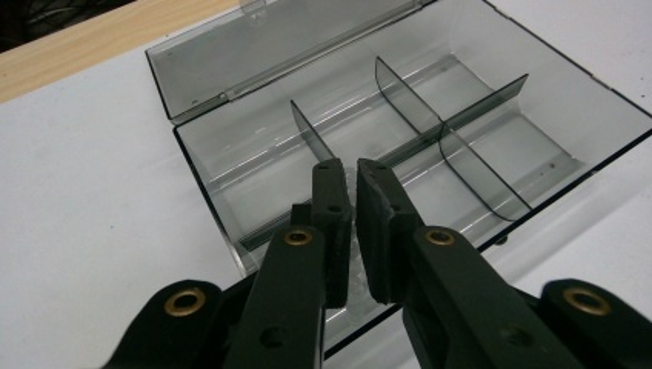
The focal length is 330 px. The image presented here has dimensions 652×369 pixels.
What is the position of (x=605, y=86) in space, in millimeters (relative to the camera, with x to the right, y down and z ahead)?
(127, -45, 151)

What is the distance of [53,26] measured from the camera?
3.976 ft

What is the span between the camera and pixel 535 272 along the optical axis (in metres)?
0.159

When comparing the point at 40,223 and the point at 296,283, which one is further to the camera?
the point at 40,223

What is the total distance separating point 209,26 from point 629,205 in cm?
29.5

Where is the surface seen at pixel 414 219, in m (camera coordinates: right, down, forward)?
(0.021, 0.008, 0.081)

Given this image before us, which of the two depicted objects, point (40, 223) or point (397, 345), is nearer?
point (397, 345)

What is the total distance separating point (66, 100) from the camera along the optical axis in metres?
0.235

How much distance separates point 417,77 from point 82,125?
22.6cm

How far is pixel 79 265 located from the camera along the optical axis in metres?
0.177

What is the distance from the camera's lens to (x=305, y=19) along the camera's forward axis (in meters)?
0.256

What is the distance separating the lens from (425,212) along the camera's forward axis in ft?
0.573

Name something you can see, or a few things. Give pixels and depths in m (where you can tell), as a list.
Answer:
- smoky transparent plastic organiser box (400, 131)
- grey dividers (475, 162): 0.164 m

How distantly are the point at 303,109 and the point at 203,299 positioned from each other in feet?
0.527

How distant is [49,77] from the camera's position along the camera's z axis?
0.911 ft

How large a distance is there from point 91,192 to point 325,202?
177mm

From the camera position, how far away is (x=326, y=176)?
4.07 inches

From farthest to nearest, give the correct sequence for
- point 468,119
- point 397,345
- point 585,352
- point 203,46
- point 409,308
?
point 203,46 → point 468,119 → point 397,345 → point 409,308 → point 585,352
